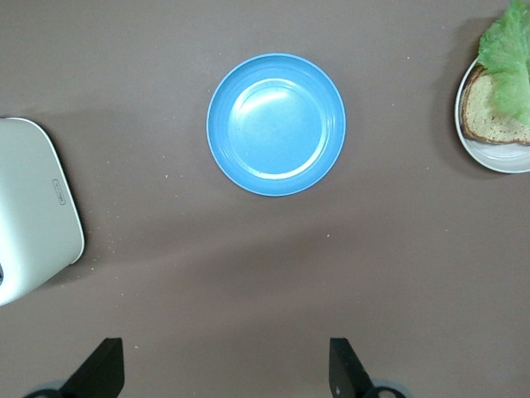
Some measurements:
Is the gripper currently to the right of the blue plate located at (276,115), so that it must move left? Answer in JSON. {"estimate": false}
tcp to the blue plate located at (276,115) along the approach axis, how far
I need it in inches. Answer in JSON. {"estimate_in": 14.3}
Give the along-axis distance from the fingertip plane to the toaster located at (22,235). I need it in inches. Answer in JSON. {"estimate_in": 9.5}
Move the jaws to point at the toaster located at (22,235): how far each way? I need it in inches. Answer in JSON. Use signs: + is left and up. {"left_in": 10.1, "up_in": 0.6}
